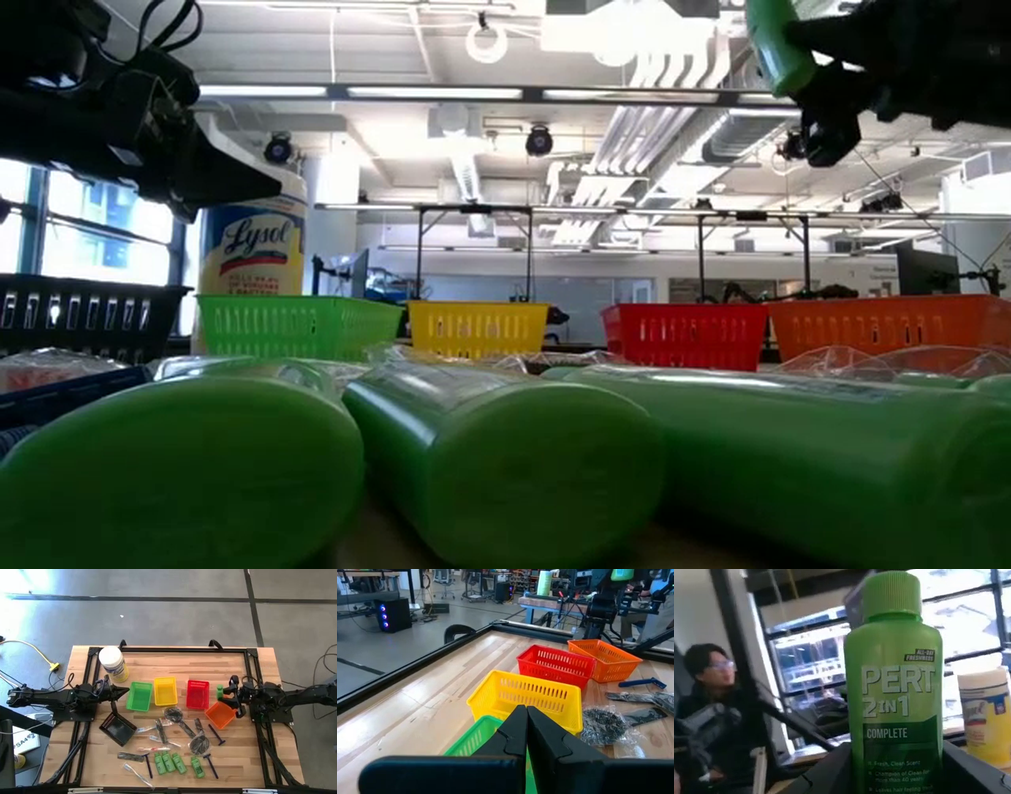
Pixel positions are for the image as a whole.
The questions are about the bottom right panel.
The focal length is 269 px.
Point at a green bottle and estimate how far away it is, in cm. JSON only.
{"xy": [894, 713], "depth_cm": 8.6}
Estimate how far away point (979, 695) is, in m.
0.54
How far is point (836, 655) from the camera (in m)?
3.42
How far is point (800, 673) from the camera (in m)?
3.50
